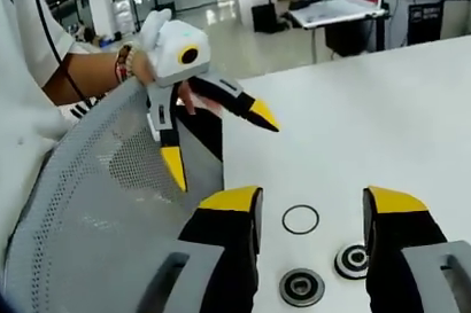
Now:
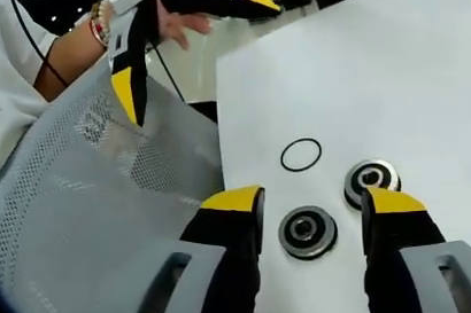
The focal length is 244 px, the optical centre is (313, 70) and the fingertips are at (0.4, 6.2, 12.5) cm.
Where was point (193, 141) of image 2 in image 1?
[199, 175]
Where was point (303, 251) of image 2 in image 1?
[300, 302]
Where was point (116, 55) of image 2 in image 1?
[162, 129]
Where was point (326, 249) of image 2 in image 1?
[317, 303]
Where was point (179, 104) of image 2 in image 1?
[186, 133]
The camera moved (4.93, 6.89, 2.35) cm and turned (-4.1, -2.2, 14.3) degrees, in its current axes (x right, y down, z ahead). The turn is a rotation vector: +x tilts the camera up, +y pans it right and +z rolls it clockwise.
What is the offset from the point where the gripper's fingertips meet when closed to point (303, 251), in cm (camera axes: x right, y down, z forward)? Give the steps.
In image 1: (300, 302)
Lens distortion: too large to triangulate
Depth by eye ≈ 13.2 cm
Right of the camera ≈ -0.6 cm
Down from the camera ≈ 12.3 cm
From the fingertips = (right, down, depth) − fingertips = (-0.6, 12.3, 13.2) − (0.4, 6.2, 12.5) = (-1.0, 6.1, 0.7) cm
Between the fingers? no
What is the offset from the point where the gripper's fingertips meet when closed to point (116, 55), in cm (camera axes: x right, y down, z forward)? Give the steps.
In image 1: (162, 129)
Lens distortion: too large to triangulate
Depth by eye ≈ 15.3 cm
Right of the camera ≈ -16.2 cm
Down from the camera ≈ -1.3 cm
From the fingertips = (right, down, depth) − fingertips = (-16.2, -1.3, 15.3) − (0.4, 6.2, 12.5) = (-16.6, -7.5, 2.8) cm
Between the fingers? no
